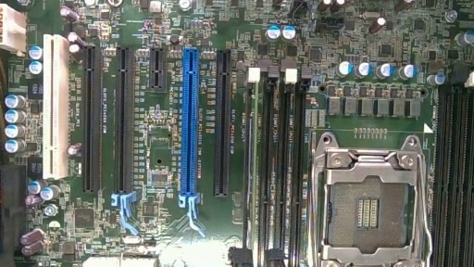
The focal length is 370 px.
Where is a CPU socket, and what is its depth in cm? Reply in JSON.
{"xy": [367, 209], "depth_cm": 23.5}
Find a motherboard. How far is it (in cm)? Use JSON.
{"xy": [201, 120], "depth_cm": 23.2}
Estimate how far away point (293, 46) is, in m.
0.23
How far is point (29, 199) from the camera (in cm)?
21.9
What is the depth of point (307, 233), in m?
0.24
